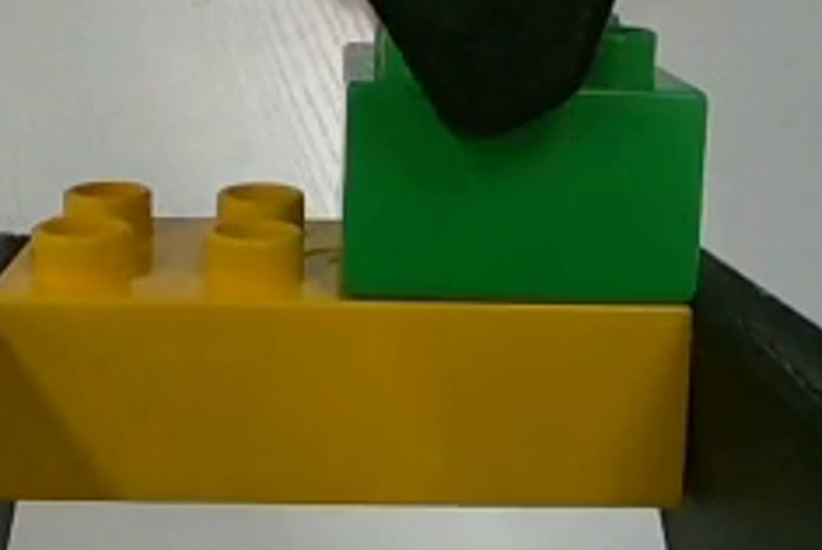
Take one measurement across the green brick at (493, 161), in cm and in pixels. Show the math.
Real span ~ 3.2 cm
Edges: (346, 159), (703, 165)
Apparent span = sqrt((703 - 346)**2 + (165 - 159)**2) = 357 px
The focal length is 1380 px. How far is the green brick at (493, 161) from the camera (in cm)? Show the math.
Distance from the camera = focal length * real span / apparent span = 1380 * 3.2 / 357 = 12.4 cm
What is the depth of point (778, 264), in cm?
40.5
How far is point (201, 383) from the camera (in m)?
0.123
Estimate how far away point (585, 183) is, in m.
0.122
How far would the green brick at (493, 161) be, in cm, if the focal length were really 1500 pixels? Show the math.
Distance from the camera = focal length * real span / apparent span = 1500 * 3.2 / 357 = 13.4 cm
